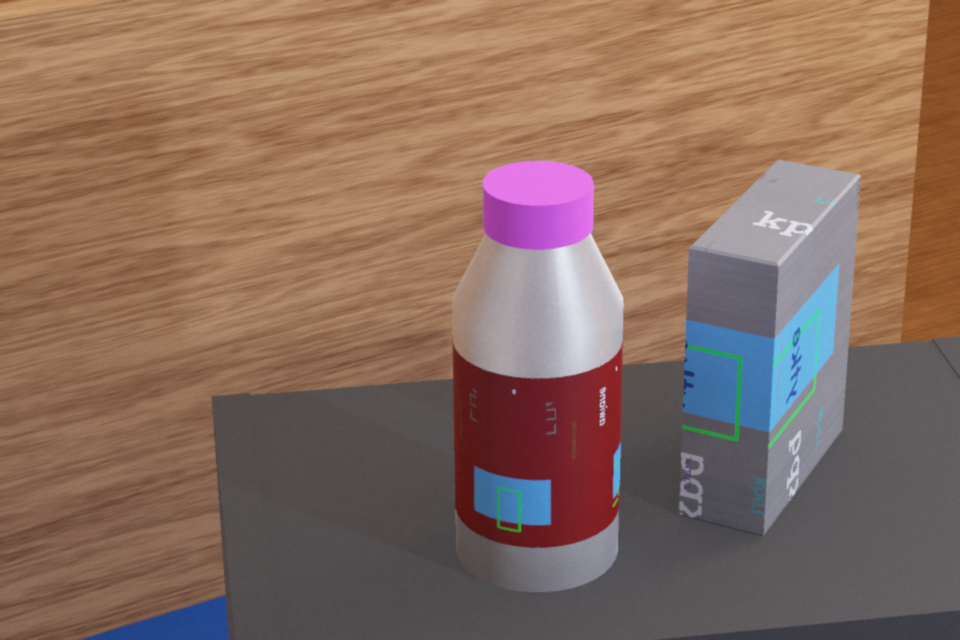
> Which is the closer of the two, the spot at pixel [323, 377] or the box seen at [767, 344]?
The box seen at [767, 344]
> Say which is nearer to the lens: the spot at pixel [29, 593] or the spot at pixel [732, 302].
The spot at pixel [732, 302]
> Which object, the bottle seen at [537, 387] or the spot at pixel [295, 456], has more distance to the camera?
The spot at pixel [295, 456]
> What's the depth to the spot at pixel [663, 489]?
70.1 cm
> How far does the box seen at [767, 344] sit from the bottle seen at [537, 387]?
7.2 cm
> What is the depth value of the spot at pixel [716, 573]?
65.9 cm
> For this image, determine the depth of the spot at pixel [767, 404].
65.5 cm
